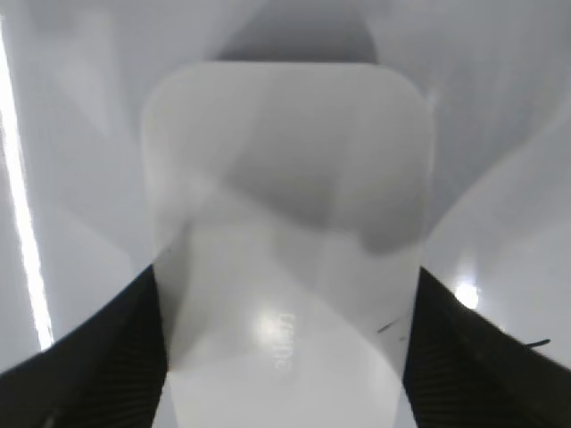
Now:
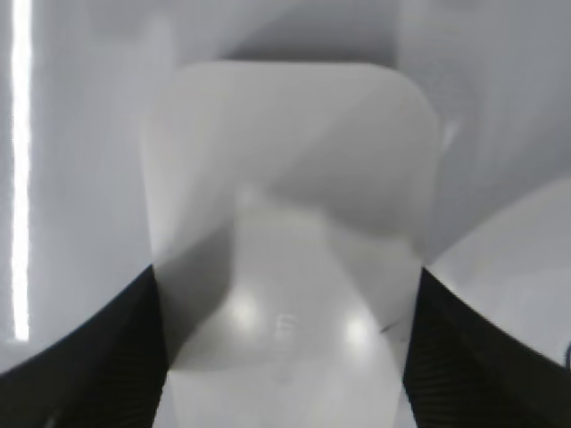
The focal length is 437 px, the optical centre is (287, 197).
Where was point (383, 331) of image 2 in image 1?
moved
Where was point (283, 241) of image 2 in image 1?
hidden
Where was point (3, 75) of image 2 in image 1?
out of view
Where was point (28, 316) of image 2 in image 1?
out of view
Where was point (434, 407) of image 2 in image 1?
on the gripper
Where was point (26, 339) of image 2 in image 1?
out of view
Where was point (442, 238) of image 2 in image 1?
hidden
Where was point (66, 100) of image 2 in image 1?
out of view
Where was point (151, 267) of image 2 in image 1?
on the gripper
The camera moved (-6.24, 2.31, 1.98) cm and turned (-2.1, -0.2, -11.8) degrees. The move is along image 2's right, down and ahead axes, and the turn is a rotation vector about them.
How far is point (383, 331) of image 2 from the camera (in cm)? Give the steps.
In image 1: it moved, so can't triangulate
Depth by eye ≈ 10.3 cm
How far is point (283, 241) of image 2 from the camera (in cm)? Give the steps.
In image 1: hidden, so can't triangulate
Depth by eye ≈ 9.4 cm
